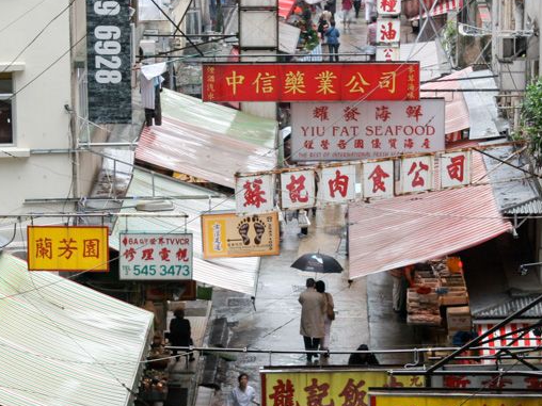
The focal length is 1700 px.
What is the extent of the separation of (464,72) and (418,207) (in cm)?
978

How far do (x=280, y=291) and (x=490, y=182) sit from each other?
7232 millimetres

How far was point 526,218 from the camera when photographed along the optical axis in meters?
29.8

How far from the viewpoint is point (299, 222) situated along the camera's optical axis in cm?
4013

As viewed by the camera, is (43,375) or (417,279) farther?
(417,279)

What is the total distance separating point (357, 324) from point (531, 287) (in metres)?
3.96

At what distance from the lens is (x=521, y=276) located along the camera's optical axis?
30.7 m

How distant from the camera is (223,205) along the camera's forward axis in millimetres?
31579

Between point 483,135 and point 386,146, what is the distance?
6.09 metres

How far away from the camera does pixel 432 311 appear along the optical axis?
2926 centimetres

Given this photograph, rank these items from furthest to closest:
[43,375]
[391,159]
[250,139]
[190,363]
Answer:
[250,139]
[190,363]
[391,159]
[43,375]

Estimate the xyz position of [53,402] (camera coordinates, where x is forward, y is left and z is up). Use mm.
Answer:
(19485, 2495, -2292)

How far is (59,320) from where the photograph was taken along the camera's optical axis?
74.5ft

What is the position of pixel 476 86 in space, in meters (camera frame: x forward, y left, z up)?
(38.54, -4.64, 2.63)

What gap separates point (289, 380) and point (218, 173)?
15703mm

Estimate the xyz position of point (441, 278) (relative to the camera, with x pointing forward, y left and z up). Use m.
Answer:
(29.98, -3.00, -1.34)

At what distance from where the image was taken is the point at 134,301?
28.3 m

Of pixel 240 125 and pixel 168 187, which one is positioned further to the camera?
pixel 240 125

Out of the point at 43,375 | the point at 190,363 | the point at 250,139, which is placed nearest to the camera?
the point at 43,375

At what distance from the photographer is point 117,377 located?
21.2m

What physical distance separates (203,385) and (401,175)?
6.00m

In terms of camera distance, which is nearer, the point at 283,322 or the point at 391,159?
the point at 391,159

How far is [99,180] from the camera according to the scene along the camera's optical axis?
3091 centimetres
